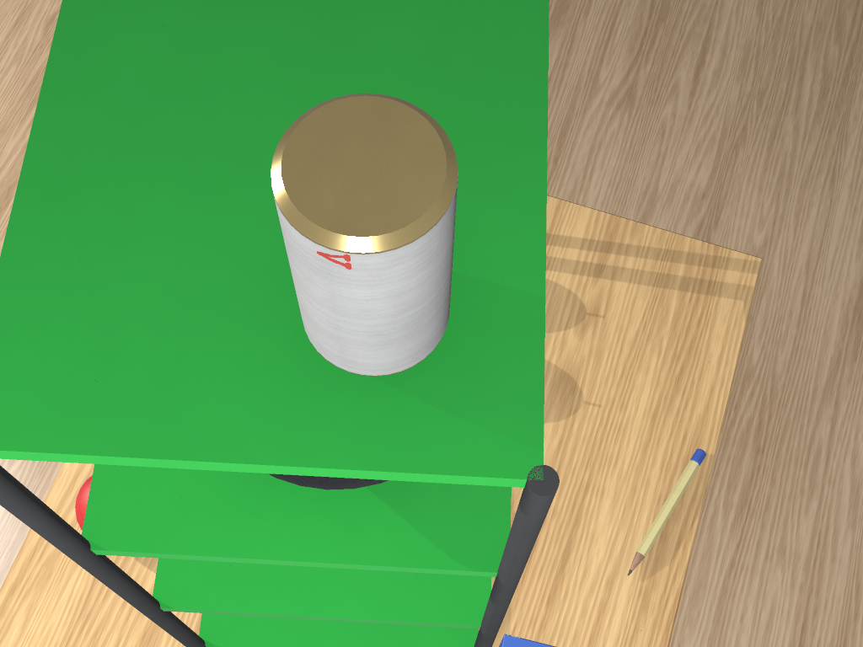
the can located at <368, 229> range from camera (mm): 376
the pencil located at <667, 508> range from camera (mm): 1048
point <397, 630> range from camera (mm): 996
